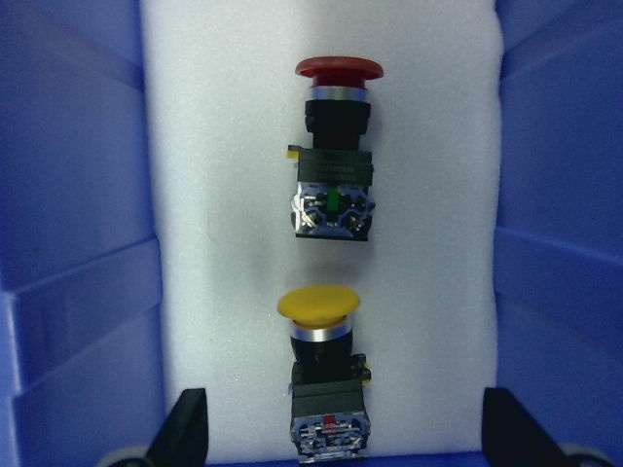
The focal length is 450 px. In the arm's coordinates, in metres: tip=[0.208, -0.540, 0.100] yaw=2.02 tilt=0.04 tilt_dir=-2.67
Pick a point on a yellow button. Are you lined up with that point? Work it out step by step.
Yellow button: at (316, 305)
Where the gripper would land: (342, 351)
Error right in the picture ≈ -0.011 m
Error up in the picture ≈ 0.020 m
Picture right, in the arm's axes = (cos(yaw), sin(yaw)) = (cos(2.02), sin(2.02)) = (-0.434, 0.901)
Picture up, in the arm's axes = (-sin(yaw), cos(yaw)) = (-0.901, -0.434)
Move = error right * picture right + error up * picture up = -0.011 * (-0.434, 0.901) + 0.020 * (-0.901, -0.434) = (-0.013, -0.019) m
Goal = tip + move = (0.208, -0.540) + (-0.013, -0.019) = (0.195, -0.559) m
Length of the move = sqrt((-0.013)^2 + (-0.019)^2) = 0.023 m
Lined up (within 0.02 m)? 0.023 >= 0.02, so no
